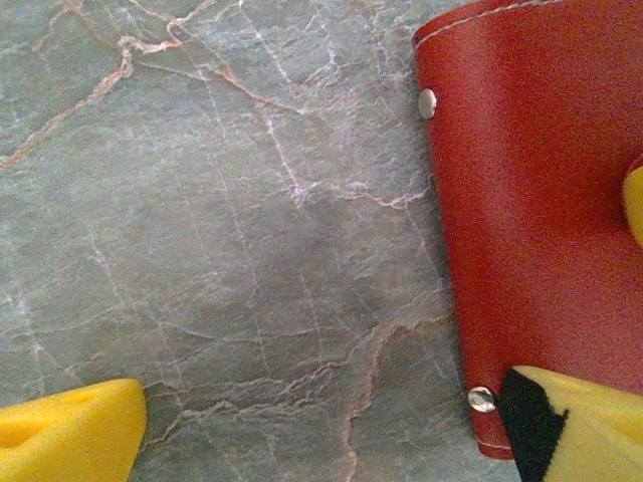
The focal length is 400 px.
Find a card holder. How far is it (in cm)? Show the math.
Location: (532, 200)
Edge pixels: (438, 197), (621, 197)
Span in pixels = 621 - 438 = 183 px
Real span ≈ 3.9 cm
Depth = focal length * real span / span in pixels = 400 * 3.9 / 183 = 8.5 cm
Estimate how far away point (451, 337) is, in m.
0.103
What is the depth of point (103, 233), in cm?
9.5
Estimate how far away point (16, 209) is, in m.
0.093
